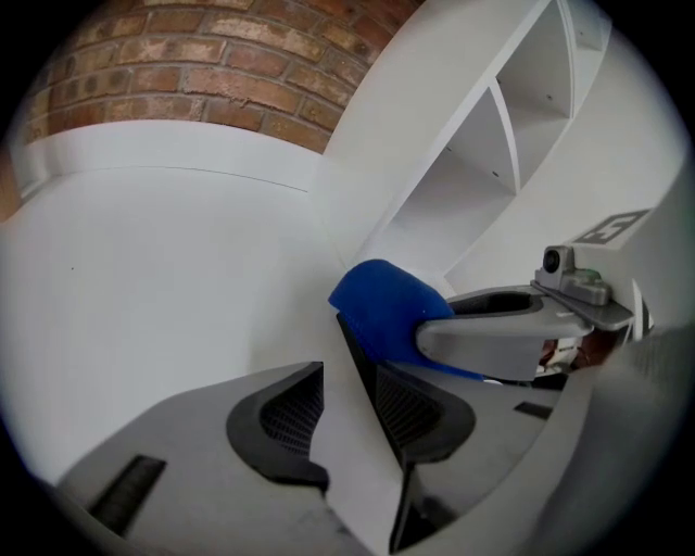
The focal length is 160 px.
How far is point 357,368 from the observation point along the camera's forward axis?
11.5 cm

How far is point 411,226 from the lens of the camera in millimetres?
418

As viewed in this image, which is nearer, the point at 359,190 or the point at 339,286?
the point at 339,286

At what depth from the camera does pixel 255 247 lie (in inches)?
5.91

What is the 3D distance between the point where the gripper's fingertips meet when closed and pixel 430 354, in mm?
48

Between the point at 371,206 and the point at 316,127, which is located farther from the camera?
the point at 316,127

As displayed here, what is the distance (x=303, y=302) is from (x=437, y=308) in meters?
0.10

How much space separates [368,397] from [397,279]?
91 millimetres

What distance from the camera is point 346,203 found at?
0.646 ft

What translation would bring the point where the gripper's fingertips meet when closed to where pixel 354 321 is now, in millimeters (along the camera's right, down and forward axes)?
(-3, -22, 2)

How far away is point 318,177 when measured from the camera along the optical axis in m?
0.27

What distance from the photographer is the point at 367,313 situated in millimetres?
108

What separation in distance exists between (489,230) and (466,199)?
8.7cm

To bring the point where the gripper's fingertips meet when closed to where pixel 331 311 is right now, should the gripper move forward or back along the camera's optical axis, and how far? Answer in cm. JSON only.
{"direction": "forward", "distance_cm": 3.5}

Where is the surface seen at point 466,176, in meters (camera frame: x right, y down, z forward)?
(0.269, -0.231, 0.289)

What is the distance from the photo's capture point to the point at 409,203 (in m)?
0.42

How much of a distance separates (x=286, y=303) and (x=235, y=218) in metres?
0.12

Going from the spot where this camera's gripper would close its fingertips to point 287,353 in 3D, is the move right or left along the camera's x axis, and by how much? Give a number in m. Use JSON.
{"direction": "left", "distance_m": 0.049}

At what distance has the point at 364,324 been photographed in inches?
4.26

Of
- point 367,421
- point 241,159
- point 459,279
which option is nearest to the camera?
point 367,421

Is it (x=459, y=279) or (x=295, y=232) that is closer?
(x=295, y=232)

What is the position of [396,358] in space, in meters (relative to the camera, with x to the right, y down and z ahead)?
(0.032, 0.054, 0.099)

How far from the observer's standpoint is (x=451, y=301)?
0.12 metres

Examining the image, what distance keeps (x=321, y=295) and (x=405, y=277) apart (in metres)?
0.08

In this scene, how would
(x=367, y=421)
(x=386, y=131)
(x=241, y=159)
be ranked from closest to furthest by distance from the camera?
(x=367, y=421), (x=386, y=131), (x=241, y=159)

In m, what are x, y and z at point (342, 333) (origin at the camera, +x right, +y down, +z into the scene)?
(-0.004, 0.048, 0.134)
